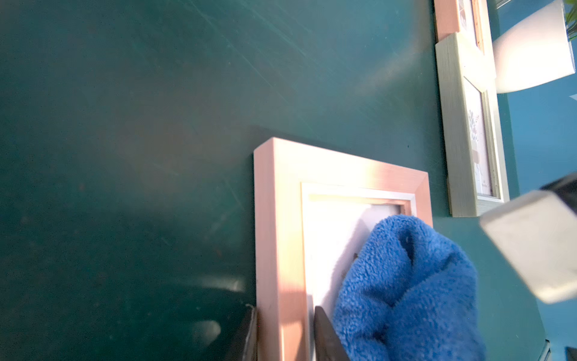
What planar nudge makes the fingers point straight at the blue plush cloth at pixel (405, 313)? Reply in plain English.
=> Needs 5 centimetres right and 0 centimetres down to point at the blue plush cloth at pixel (405, 313).
